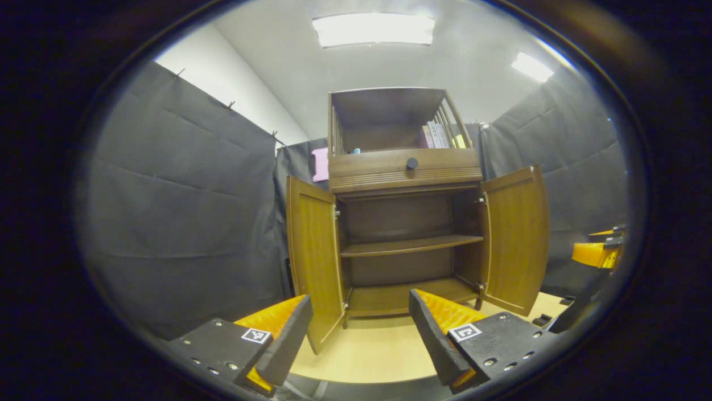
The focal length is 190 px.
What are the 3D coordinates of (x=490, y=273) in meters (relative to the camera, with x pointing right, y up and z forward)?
(0.502, -0.306, 0.489)

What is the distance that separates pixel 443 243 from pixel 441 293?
30.9 cm

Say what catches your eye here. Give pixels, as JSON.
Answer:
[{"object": "light wooden floor panel", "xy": [377, 352]}, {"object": "brown wooden shoe cabinet", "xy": [408, 179]}]

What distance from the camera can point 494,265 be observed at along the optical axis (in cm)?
47.6

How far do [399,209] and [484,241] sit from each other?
458 millimetres

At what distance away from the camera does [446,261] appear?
0.870 metres

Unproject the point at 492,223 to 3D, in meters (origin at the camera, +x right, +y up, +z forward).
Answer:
(0.499, -0.094, 0.524)

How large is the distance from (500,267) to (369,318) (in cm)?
57.3

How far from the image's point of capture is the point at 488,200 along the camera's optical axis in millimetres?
551

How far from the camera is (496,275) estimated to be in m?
0.452

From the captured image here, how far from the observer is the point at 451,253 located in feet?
2.883

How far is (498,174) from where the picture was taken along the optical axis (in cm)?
116.9

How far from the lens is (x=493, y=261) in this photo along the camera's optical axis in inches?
19.34

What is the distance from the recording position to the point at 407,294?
28.23 inches
